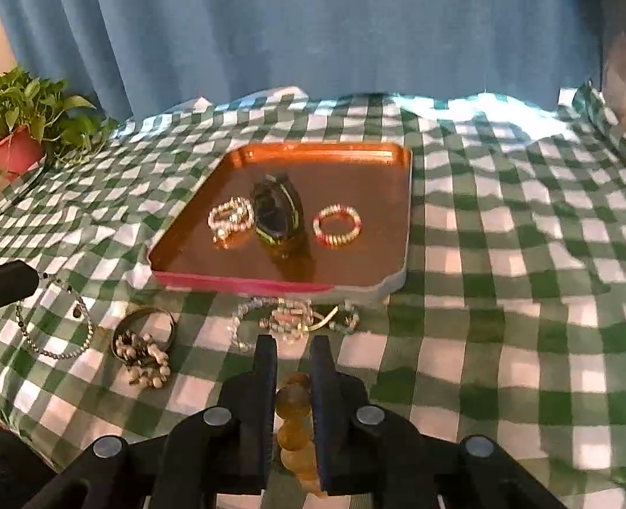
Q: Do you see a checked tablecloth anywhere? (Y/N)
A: Y
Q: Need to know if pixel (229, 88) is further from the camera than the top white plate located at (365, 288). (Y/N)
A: I can't see the top white plate here.
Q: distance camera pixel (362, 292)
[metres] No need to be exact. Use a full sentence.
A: The camera is separated from pixel (362, 292) by 0.26 m.
